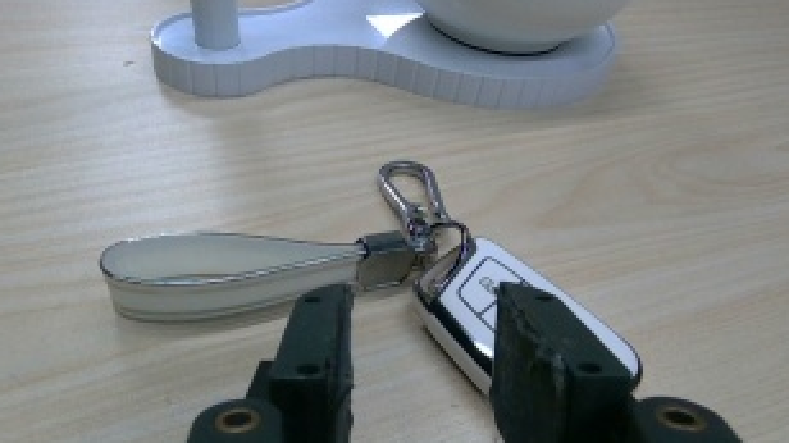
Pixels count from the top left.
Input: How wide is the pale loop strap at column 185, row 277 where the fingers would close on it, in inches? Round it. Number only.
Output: 1
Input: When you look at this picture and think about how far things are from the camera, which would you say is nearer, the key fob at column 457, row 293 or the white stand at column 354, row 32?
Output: key fob
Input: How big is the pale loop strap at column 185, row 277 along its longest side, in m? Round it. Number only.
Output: 0.07
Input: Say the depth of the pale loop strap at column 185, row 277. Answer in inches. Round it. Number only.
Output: 6
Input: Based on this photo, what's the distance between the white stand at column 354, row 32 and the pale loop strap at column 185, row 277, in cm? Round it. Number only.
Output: 17
